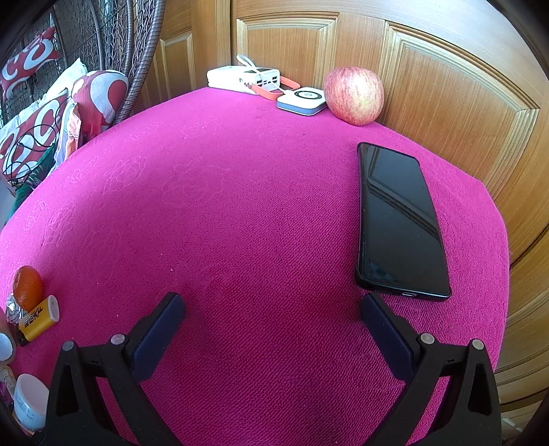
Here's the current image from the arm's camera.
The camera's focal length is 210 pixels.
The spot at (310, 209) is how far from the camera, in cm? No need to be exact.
~13 cm
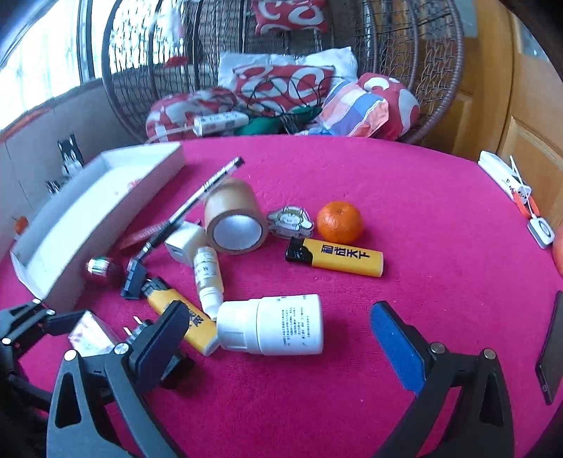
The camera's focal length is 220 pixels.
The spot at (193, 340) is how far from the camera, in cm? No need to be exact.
~11 cm
